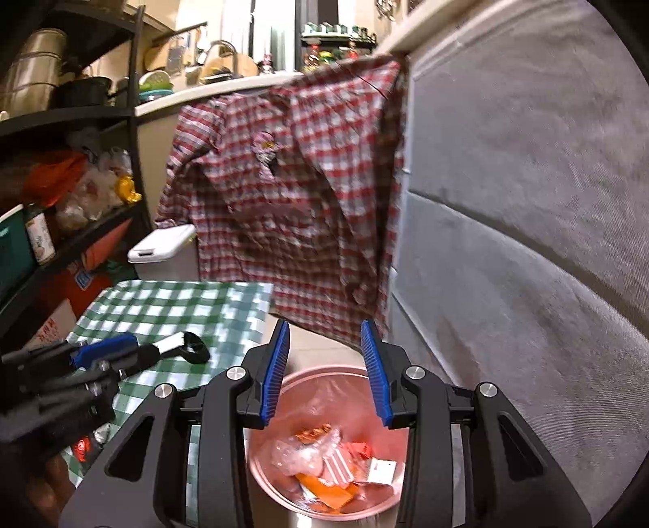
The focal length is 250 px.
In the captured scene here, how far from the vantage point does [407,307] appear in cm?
40.5

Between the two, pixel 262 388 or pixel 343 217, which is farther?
pixel 343 217

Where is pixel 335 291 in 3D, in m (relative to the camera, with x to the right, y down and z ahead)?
(0.031, 0.074, 0.729)

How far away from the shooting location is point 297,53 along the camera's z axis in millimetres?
1040

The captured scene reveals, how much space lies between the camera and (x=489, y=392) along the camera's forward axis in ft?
0.21

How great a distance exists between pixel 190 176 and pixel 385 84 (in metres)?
0.66

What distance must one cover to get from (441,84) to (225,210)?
2.473 feet

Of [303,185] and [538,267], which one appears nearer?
[538,267]

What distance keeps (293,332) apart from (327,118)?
26.22 inches

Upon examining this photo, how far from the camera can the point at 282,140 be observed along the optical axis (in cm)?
58.7

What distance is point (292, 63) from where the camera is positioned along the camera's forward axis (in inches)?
42.37

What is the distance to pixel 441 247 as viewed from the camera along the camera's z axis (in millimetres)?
297

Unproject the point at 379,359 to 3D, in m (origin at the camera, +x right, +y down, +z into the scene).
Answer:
(0.021, 0.036, 0.092)

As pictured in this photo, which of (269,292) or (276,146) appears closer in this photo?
(269,292)

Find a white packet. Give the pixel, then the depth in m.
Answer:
(381, 472), 0.292 m

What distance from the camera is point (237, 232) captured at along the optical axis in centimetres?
83.5

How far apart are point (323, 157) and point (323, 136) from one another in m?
0.05

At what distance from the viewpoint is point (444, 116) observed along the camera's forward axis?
24.8 centimetres

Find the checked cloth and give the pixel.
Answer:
[183,301]
